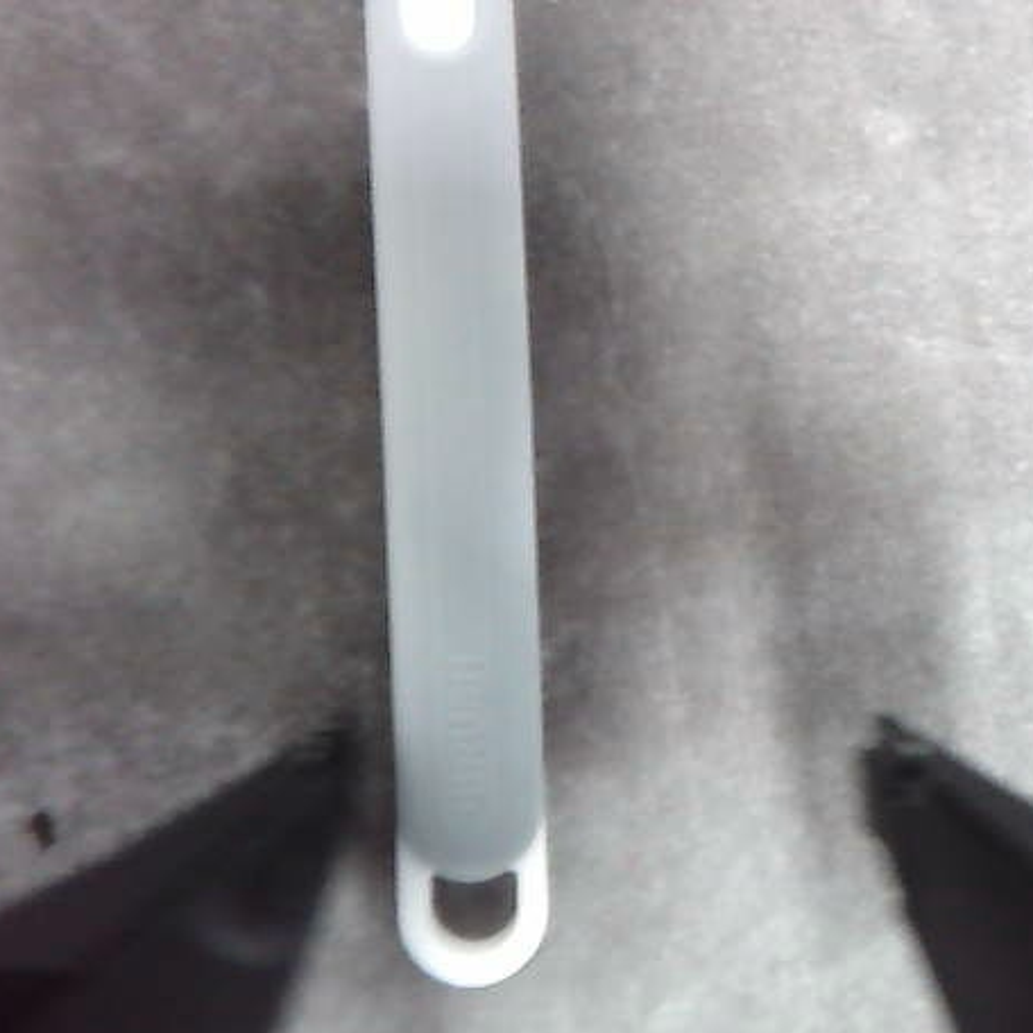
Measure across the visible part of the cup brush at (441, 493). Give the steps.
True span ~ 1.9 cm
Opposite edges: (383, 495), (534, 490)
Span in pixels = sqrt((534 - 383)**2 + (495 - 490)**2) = 151 px
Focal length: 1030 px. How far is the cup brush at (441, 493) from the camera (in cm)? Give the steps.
Distance = focal length * true span / span in pixels = 1030 * 1.9 / 151 = 13.0 cm
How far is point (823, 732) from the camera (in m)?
0.153
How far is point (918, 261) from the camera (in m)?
0.167
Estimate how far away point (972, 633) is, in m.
0.161
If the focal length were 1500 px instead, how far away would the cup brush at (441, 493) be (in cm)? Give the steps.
Distance = focal length * true span / span in pixels = 1500 * 1.9 / 151 = 18.9 cm
